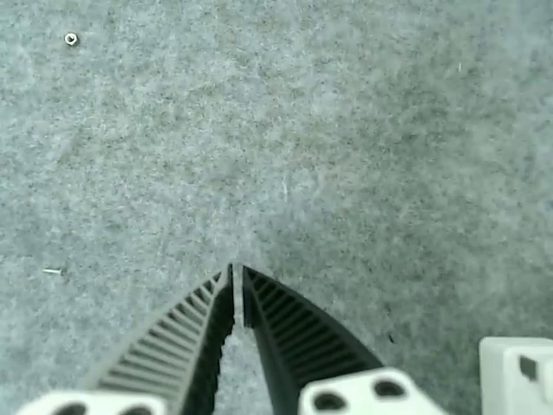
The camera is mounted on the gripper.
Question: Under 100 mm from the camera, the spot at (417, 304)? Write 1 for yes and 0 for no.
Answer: 0

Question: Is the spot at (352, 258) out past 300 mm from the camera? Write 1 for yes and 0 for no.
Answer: 0

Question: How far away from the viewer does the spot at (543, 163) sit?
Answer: 159 mm

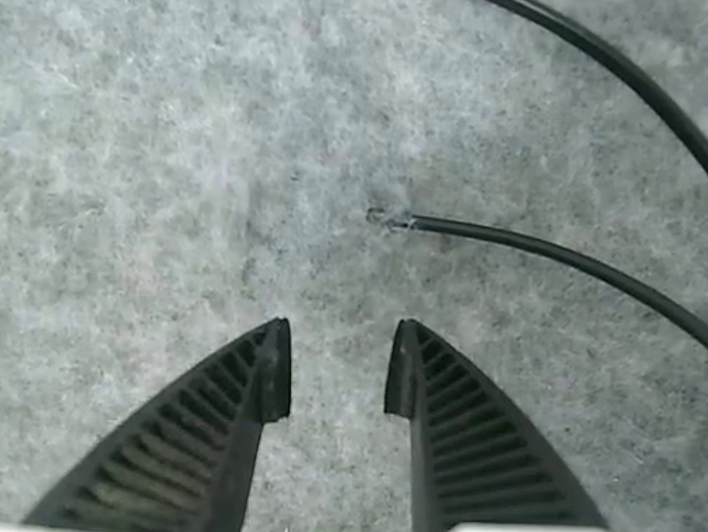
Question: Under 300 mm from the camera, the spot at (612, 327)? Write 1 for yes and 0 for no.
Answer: 1

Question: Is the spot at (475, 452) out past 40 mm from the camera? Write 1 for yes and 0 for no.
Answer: 1

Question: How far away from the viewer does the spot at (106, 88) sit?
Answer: 152 mm

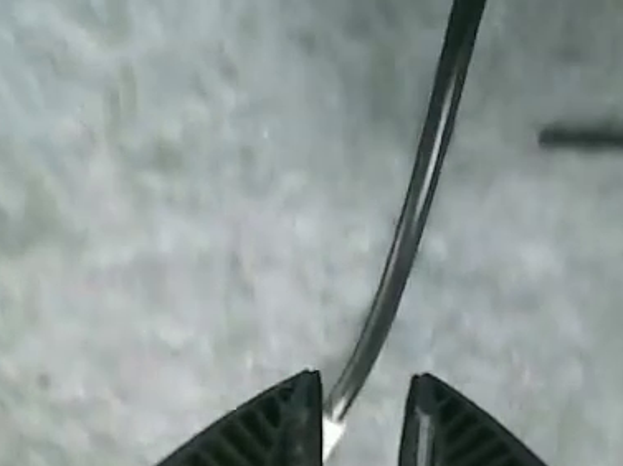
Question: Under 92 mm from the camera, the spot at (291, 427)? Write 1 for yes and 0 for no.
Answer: 0

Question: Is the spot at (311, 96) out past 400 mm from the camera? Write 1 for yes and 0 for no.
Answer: 0

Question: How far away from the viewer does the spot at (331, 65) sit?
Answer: 145 mm

